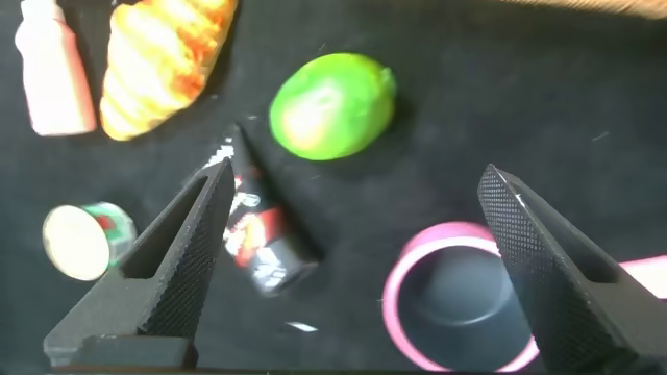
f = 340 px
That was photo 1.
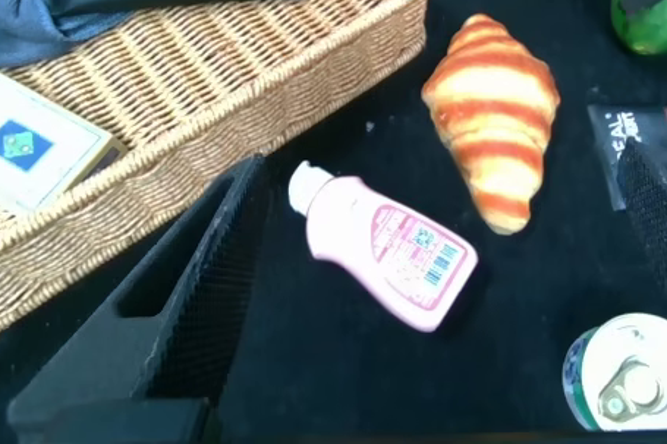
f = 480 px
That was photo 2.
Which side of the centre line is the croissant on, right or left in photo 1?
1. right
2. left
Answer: 2
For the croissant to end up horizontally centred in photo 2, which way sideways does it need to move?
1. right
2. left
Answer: 2
